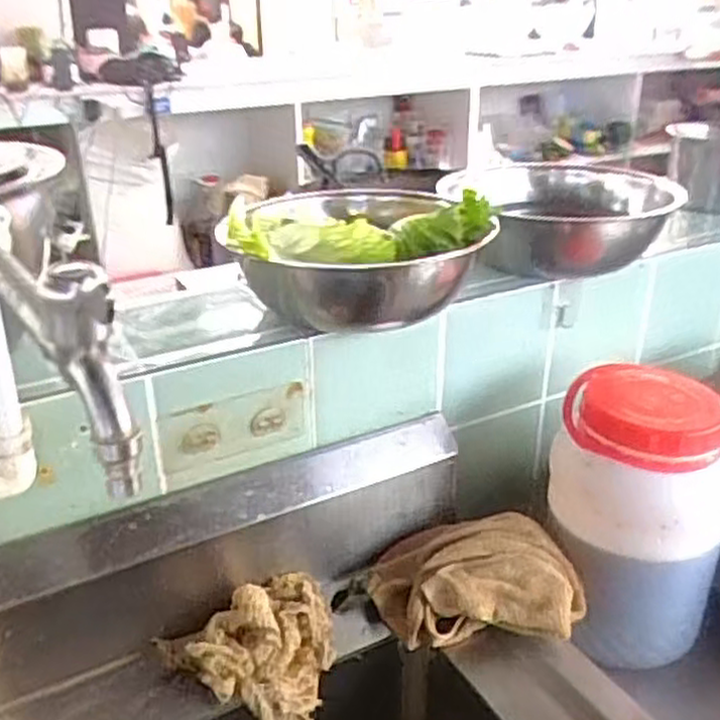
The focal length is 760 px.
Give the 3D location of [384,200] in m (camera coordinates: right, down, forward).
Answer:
(0.026, -0.171, 0.819)

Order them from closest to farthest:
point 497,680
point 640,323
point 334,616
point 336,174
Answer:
point 497,680 < point 334,616 < point 640,323 < point 336,174

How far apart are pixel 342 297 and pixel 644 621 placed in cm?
44.9

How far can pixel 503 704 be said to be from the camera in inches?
25.50

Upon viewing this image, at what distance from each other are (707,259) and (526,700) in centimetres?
57.5

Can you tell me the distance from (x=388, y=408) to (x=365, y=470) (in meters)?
0.066

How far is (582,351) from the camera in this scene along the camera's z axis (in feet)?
2.907

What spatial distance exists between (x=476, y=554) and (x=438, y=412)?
154mm

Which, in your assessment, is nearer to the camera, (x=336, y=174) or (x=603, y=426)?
(x=603, y=426)

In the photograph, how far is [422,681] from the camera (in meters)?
0.775

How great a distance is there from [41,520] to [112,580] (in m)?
0.079

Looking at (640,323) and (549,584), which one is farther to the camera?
(640,323)

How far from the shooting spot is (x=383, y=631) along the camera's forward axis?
0.728 meters

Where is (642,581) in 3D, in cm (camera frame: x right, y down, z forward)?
(28.4, 22.2, 76.8)

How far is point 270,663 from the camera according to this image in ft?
2.207

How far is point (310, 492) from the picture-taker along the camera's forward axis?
2.392 feet

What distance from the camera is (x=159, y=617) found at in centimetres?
69.4

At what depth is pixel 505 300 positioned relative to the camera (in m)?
0.786

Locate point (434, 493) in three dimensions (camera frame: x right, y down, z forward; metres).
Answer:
(0.078, 0.141, 0.805)

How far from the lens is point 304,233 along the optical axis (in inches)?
28.15

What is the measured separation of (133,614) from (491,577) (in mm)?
327

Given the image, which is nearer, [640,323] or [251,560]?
[251,560]

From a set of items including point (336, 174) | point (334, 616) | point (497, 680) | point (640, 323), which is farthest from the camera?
point (336, 174)
